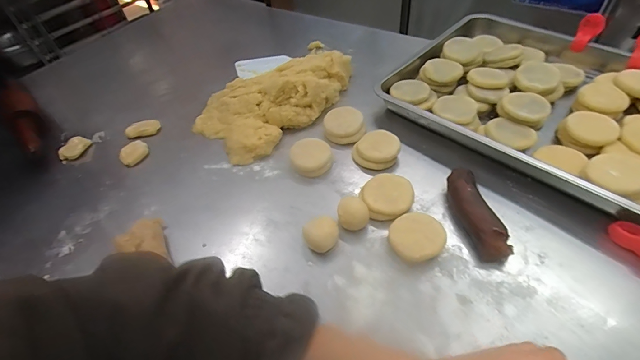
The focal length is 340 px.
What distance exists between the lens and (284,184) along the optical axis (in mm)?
496

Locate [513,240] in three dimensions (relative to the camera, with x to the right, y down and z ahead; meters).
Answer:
(0.230, 0.071, 0.405)

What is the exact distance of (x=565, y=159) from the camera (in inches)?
17.76

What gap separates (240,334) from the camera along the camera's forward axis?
22.7 centimetres

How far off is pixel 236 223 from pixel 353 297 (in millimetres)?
184

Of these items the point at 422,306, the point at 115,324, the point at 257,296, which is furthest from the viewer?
the point at 422,306

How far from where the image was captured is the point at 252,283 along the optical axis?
0.881 ft

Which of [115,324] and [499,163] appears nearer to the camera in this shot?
[115,324]

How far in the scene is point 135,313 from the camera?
0.672ft

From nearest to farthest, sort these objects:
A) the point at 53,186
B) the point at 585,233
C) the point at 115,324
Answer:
the point at 115,324 → the point at 585,233 → the point at 53,186

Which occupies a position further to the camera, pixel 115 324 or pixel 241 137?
pixel 241 137

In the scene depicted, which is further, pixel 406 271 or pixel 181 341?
pixel 406 271

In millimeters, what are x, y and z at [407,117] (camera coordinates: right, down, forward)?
(142, -102, 552)

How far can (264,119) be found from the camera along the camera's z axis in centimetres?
56.1

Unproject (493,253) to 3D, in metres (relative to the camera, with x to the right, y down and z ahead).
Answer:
(0.193, 0.082, 0.381)

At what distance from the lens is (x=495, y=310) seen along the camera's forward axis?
357 millimetres

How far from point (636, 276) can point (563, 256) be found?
2.72 inches

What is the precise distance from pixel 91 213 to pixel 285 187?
0.28 m

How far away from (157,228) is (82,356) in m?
0.28

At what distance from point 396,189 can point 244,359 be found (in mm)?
281

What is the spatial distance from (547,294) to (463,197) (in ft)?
0.43

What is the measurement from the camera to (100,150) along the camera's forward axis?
0.58 metres

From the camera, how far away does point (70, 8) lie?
176.0 cm
